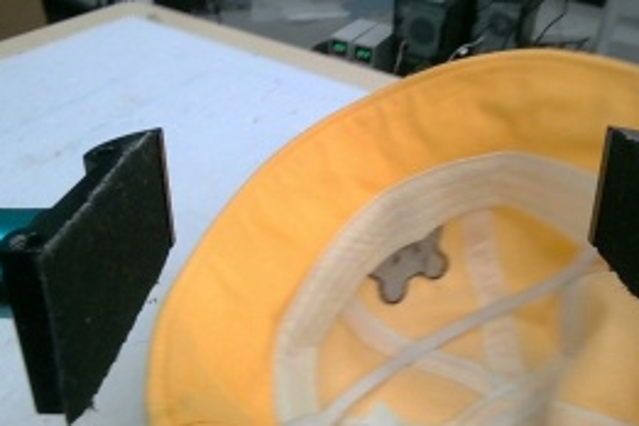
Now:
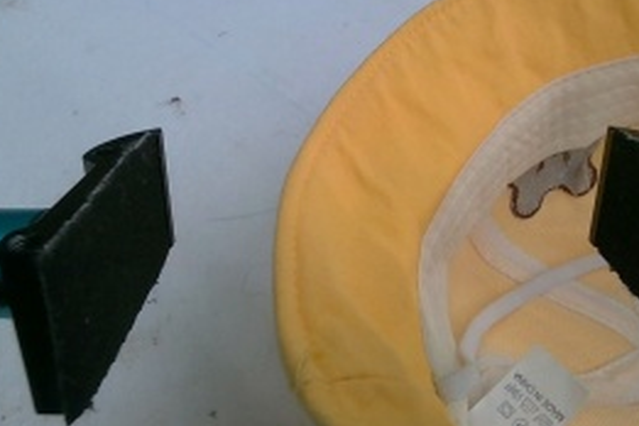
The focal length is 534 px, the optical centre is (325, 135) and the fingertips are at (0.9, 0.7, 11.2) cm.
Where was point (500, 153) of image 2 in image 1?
[344, 253]
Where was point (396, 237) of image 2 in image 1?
[251, 328]
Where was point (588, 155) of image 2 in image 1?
[433, 244]
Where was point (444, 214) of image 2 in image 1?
[297, 306]
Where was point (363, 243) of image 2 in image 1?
[224, 335]
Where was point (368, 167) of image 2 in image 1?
[230, 278]
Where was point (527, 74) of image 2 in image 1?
[358, 191]
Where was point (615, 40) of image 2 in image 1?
[420, 156]
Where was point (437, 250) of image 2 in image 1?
[296, 337]
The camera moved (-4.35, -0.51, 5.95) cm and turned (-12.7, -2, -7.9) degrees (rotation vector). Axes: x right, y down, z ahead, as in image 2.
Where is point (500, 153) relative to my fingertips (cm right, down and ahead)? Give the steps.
In image 1: (344, 253)
Lens distortion: small
Corrected for the turn = (344, 253) rotated by (12.7, 2, 7.9) degrees = (354, 136)
Shift in x = 354 - 500 = -146 px
Pixels from centre = 354 - 325 = 29 px
Depth = (focal length * move right - pixels from centre * move ahead) / shift = (534 * (-4.35) - 29 * 5.95) / (-146) = (-2322.9 - 172.55) / (-146) = -2495.45 / (-146) = 17.1 cm
Right of the camera = (x - centre x) * depth / focal length = (500 - 325) * 17.1 / 534 = 5.6 cm
Down from the camera = (y - centre y) * depth / focal length = (153 - 135) * 17.1 / 534 = 0.6 cm
Offset = (right, down, depth) - fingertips = (5.6, 0.6, 17.1) - (0.9, 0.7, 11.2) = (4.7, -0.1, 5.9) cm
Between the fingers? no
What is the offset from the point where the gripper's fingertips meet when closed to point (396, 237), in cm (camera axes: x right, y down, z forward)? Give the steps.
In image 1: (251, 328)
Lens distortion: small
Corrected for the turn = (251, 328) rotated by (12.7, 2, 7.9) degrees = (257, 192)
Shift in x = 257 - 396 = -139 px
Pixels from centre = 257 - 325 = -68 px
Depth = (focal length * move right - pixels from centre * move ahead) / shift = (534 * (-4.35) - (-68) * 5.95) / (-139) = (-2322.9 - (-404.6)) / (-139) = -1918.3 / (-139) = 13.8 cm
Right of the camera = (x - centre x) * depth / focal length = (396 - 325) * 13.8 / 534 = 1.8 cm
Down from the camera = (y - centre y) * depth / focal length = (237 - 135) * 13.8 / 534 = 2.6 cm
Offset = (right, down, depth) - fingertips = (1.8, 2.6, 13.8) - (0.9, 0.7, 11.2) = (0.9, 1.9, 2.6) cm
Between the fingers? no
